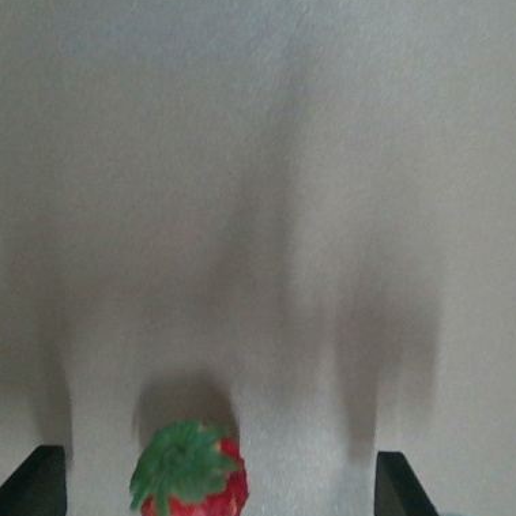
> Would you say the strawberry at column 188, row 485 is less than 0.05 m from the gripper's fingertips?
yes
